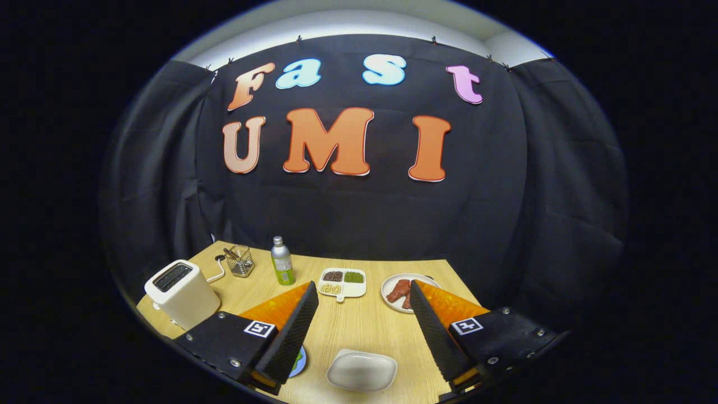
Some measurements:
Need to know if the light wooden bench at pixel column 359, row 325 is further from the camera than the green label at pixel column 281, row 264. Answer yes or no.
No
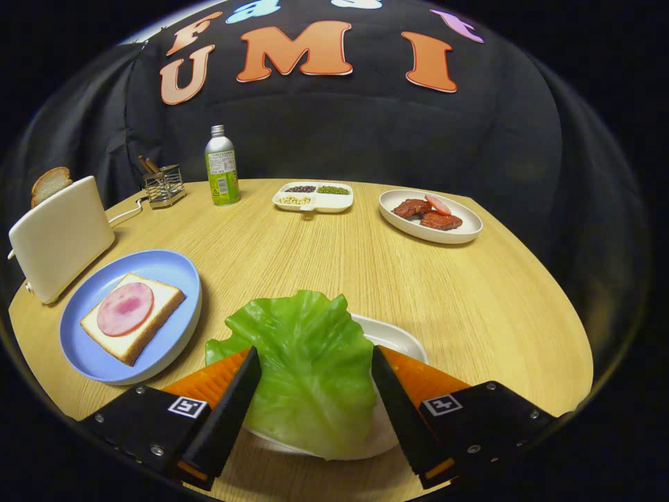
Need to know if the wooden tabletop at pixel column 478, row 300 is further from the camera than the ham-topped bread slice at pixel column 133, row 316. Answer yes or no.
Yes
